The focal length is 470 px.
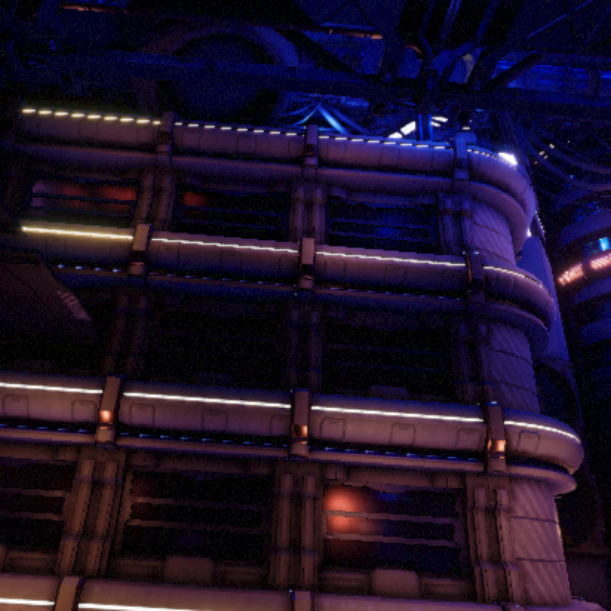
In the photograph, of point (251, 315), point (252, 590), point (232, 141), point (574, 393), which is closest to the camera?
point (252, 590)

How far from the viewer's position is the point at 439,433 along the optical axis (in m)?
12.2

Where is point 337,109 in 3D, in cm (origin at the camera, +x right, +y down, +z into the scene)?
(185, -1206, 3045)

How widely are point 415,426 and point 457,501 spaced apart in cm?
247

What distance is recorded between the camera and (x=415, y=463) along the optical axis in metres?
12.0

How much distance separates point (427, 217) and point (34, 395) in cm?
1338

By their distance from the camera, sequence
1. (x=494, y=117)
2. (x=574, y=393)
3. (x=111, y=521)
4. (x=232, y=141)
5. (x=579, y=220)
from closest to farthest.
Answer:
1. (x=111, y=521)
2. (x=232, y=141)
3. (x=494, y=117)
4. (x=574, y=393)
5. (x=579, y=220)

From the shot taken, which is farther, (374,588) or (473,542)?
(473,542)

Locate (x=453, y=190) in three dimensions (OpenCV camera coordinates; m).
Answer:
(4.92, -3.82, 16.71)

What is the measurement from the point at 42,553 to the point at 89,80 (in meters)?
19.2

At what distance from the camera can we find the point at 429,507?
12.5 metres

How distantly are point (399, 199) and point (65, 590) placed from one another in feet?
48.7

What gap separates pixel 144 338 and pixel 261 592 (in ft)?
23.9

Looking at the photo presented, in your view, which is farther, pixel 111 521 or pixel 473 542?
pixel 473 542

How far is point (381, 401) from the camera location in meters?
12.5

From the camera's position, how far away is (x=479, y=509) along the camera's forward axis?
12187mm

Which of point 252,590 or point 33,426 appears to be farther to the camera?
point 33,426

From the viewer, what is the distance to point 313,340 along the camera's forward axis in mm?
13811

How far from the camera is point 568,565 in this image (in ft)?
64.3

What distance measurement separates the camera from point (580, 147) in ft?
121

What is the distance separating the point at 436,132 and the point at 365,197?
16.0m

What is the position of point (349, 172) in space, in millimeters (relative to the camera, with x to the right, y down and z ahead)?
(1389, -4347, 16201)

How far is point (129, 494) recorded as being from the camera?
38.1ft
